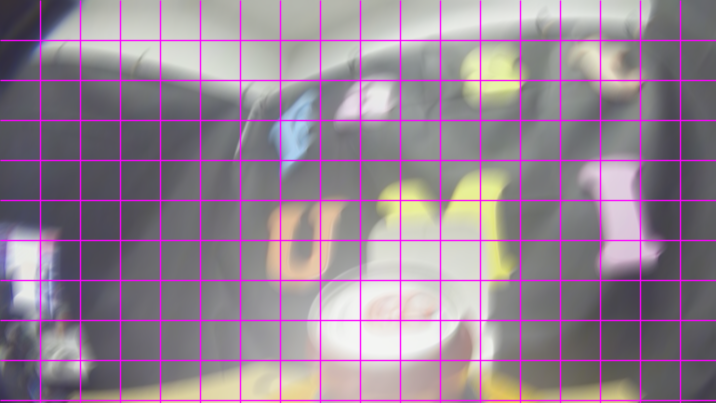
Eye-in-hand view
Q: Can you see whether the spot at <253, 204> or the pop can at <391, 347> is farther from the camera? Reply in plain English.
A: Between the spot at <253, 204> and the pop can at <391, 347>, the more distant from the lens is the spot at <253, 204>.
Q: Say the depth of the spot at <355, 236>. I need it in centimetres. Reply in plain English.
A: The distance between the camera and the spot at <355, 236> comes out to 85.7 centimetres.
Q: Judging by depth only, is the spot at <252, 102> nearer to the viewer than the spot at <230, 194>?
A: No.
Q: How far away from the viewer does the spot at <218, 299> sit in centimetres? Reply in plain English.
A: The spot at <218, 299> sits 101.0 centimetres from the camera.
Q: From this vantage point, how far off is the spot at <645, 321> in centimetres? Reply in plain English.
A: By my estimate, the spot at <645, 321> is 35.4 centimetres from the camera.
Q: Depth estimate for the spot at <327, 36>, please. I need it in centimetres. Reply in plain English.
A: From the lens, the spot at <327, 36> is about 201.9 centimetres away.
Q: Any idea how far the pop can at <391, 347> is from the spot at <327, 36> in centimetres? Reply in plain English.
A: Taking depth into account, the pop can at <391, 347> and the spot at <327, 36> are 253.2 centimetres apart.
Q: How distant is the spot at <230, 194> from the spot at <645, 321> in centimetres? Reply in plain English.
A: The straight-line distance between the spot at <645, 321> and the spot at <230, 194> is 150.1 centimetres.
